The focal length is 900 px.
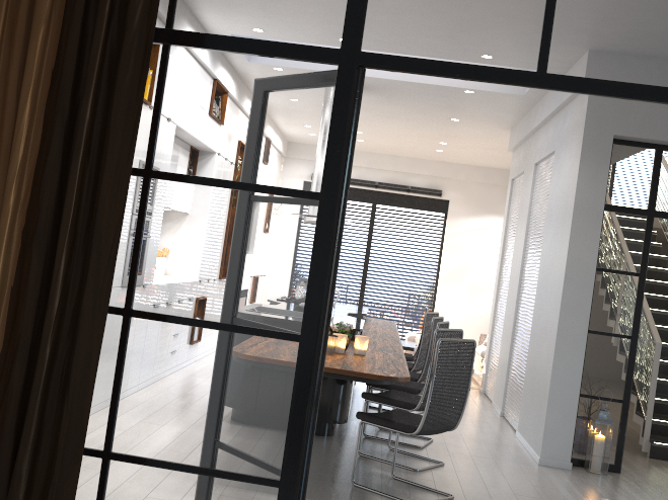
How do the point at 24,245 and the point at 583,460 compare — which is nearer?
the point at 24,245

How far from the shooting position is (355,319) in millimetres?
8185

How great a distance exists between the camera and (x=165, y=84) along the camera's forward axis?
3.26 metres

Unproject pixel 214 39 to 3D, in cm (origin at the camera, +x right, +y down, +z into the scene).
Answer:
(-44, -77, 325)

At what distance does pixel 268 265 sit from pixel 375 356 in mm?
2909

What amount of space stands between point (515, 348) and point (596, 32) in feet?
21.5

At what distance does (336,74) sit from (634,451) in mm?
6561

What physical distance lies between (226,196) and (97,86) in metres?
0.61

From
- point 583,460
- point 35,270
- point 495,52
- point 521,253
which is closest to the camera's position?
point 35,270

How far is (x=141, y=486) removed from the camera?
10.6 feet

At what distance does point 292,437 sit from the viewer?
320 centimetres

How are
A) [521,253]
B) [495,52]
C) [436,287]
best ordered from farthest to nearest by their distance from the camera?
1. [436,287]
2. [521,253]
3. [495,52]

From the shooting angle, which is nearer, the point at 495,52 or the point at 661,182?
the point at 495,52

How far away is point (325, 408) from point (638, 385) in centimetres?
357

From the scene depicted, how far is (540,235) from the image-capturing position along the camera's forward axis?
29.0 ft

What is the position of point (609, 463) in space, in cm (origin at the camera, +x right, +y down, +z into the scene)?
(223, 173, 745)

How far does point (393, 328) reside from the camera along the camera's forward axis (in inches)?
358

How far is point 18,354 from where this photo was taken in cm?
293

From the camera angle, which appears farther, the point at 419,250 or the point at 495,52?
the point at 419,250

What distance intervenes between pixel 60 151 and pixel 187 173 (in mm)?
486

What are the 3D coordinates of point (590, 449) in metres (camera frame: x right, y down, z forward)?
(2.04, 1.59, 7.29)

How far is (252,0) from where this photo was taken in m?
3.25

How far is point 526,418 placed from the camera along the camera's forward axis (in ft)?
26.6
